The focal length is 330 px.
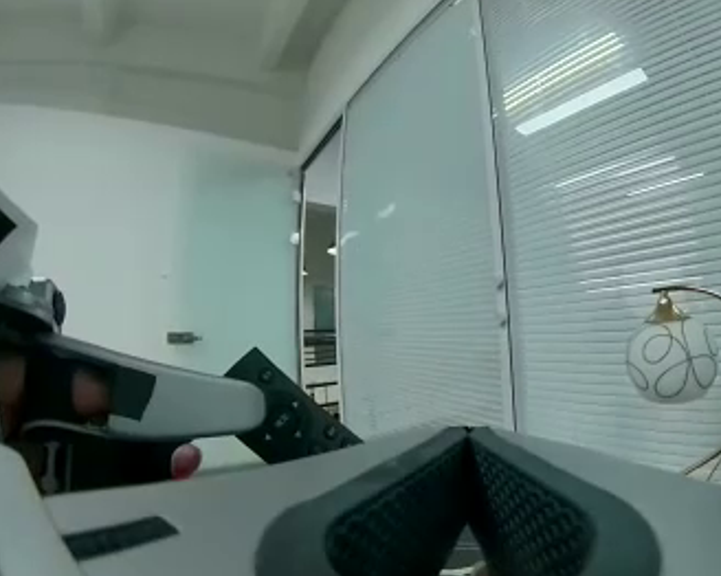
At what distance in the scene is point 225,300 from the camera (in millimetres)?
2568

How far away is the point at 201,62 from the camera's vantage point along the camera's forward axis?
255.8 cm

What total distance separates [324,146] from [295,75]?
3.549 ft

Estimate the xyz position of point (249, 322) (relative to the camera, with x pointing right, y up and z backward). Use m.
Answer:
(-0.849, -0.259, -2.631)

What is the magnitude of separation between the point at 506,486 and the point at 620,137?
2.466 ft

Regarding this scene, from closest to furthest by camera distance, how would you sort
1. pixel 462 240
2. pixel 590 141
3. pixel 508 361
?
pixel 590 141, pixel 508 361, pixel 462 240

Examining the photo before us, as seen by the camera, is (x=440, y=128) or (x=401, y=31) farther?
(x=401, y=31)

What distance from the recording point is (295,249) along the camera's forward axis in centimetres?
284.2

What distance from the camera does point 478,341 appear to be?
0.892 meters

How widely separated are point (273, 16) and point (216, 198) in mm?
1543

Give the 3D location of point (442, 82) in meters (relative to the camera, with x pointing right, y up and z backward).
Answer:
(0.267, 0.773, -1.086)

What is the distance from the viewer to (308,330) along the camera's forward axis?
2.820m

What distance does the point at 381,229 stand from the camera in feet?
4.752

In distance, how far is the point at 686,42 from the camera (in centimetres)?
34.0

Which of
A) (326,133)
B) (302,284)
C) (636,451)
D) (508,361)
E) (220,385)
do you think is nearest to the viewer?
(220,385)

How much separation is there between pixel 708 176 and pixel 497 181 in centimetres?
54.0

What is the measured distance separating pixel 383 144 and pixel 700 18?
131.1 cm

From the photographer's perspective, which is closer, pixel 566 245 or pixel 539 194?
pixel 566 245

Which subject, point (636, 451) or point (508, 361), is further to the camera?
point (508, 361)

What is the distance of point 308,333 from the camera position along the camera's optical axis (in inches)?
110.68

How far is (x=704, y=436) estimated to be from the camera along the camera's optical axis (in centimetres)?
35.5

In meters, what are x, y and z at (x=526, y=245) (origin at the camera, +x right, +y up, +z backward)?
(0.405, 0.105, -0.742)

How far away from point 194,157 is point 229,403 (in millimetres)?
2867
